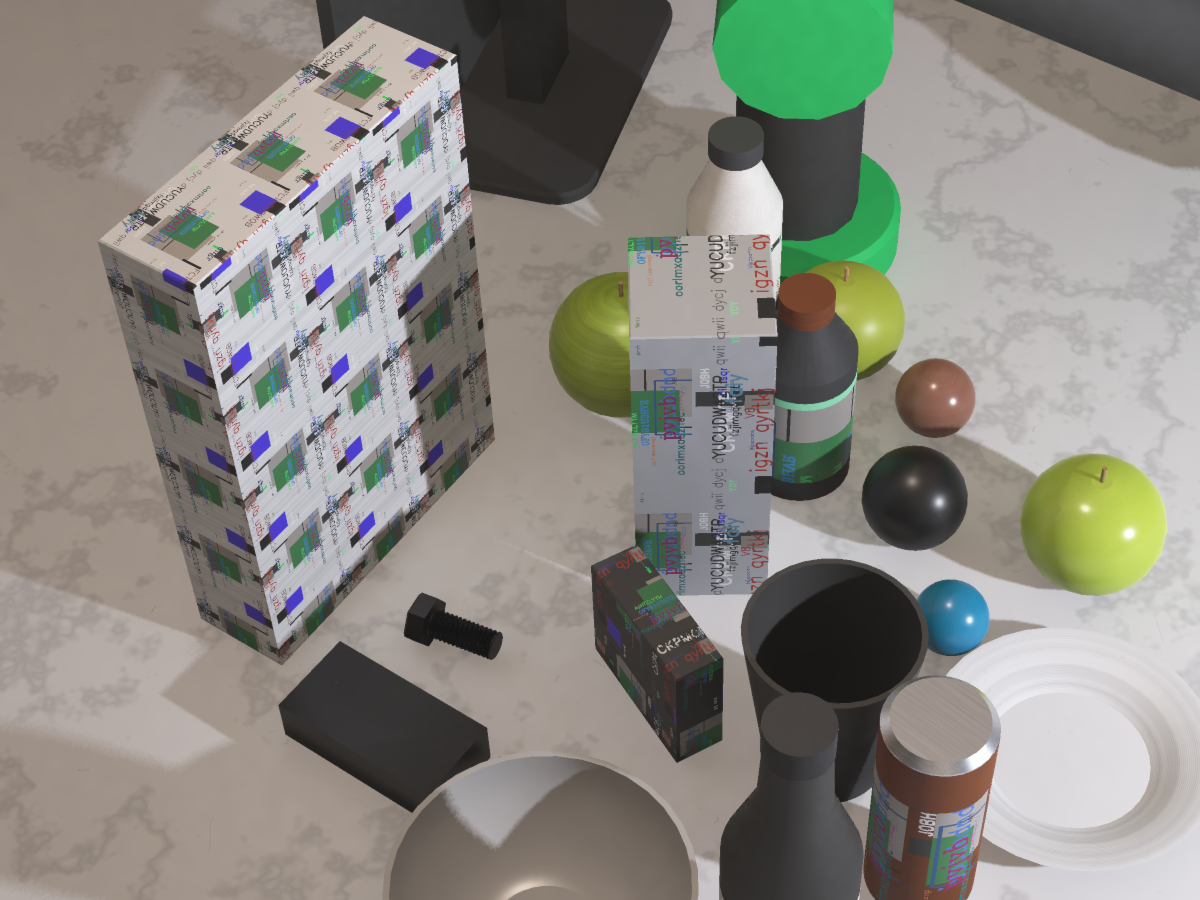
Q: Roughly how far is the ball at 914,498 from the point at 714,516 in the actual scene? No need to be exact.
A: 11 centimeters
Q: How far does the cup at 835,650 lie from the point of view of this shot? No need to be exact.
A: 112 centimeters
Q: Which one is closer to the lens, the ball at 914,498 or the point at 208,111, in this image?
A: The ball at 914,498
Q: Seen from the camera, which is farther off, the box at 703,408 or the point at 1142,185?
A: The point at 1142,185
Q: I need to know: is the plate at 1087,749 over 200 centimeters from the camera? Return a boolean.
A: False
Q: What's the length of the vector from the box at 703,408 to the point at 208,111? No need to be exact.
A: 54 centimeters
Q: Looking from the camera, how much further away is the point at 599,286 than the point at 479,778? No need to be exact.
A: 18 centimeters
